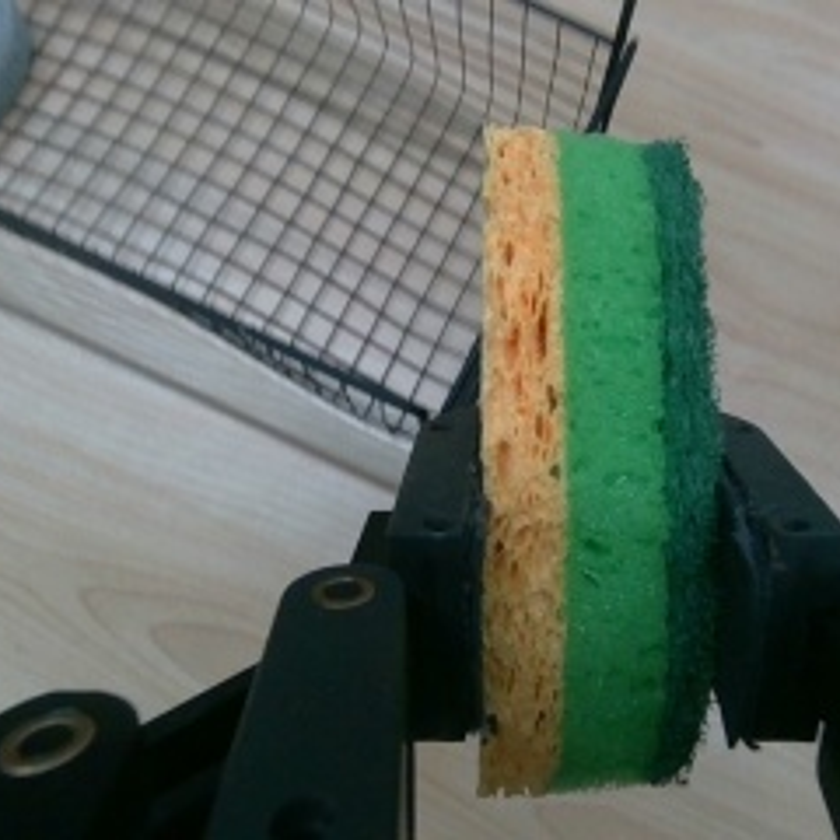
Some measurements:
The real-world width of the sponge at pixel (600, 446) is close to 2.6 cm.
The depth at the sponge at pixel (600, 446) is 8.2 cm.
The longest measurement of the sponge at pixel (600, 446) is around 7.5 cm.
